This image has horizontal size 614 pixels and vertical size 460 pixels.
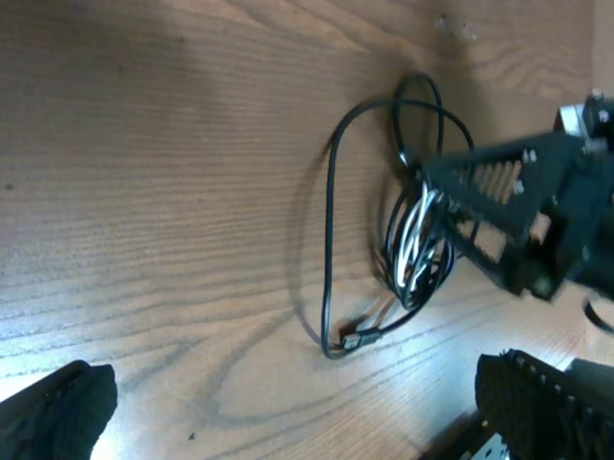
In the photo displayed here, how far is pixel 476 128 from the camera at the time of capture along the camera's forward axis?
45.5 cm

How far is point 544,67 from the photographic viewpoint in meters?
0.590

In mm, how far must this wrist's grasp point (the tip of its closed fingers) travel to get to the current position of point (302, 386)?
212

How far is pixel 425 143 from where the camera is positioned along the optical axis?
38.5 centimetres

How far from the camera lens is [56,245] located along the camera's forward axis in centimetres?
18.1

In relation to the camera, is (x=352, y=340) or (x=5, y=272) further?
(x=352, y=340)

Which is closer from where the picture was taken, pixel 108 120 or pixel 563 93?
pixel 108 120

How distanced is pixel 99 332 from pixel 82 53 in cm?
13.1

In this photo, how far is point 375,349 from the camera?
0.350 m

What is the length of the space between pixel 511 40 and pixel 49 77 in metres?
0.517

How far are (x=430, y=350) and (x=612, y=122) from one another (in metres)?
0.248

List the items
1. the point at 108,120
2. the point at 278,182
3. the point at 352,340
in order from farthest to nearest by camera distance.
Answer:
1. the point at 352,340
2. the point at 278,182
3. the point at 108,120

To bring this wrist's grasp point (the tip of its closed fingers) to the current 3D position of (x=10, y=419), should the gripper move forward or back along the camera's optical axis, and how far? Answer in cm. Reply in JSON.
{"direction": "back", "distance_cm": 2.8}

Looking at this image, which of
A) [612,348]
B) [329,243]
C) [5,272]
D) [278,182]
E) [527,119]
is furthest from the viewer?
[612,348]

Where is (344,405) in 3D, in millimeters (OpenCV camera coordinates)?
(29, 138, 325)

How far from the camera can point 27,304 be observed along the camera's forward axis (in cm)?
17.4

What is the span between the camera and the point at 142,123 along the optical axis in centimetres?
20.5

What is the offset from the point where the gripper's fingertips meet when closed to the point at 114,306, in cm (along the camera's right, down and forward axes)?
(-9.0, 0.3, 10.5)

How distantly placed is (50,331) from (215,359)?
3.61 inches

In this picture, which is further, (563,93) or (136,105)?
(563,93)

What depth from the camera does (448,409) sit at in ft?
1.460

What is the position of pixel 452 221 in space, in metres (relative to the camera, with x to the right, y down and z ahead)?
(0.112, -0.006, 0.325)

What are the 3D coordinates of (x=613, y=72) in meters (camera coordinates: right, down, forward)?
(0.528, -0.273, 0.728)

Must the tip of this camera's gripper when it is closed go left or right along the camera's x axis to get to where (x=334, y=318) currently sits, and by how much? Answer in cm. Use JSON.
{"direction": "right", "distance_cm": 2.4}

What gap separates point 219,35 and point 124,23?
0.054m

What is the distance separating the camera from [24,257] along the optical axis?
0.567ft

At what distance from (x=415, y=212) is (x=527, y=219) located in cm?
11.8
